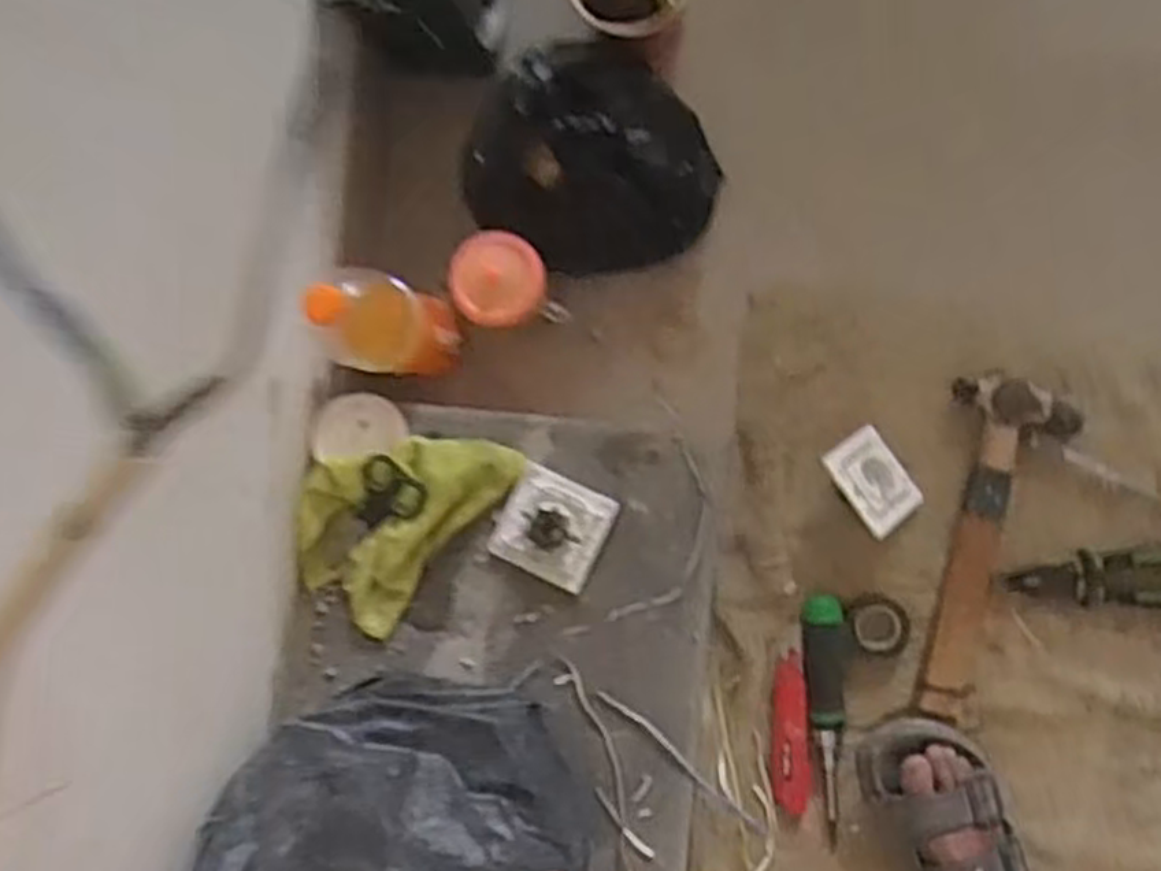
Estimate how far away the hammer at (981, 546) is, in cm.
94.9
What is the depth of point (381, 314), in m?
0.882
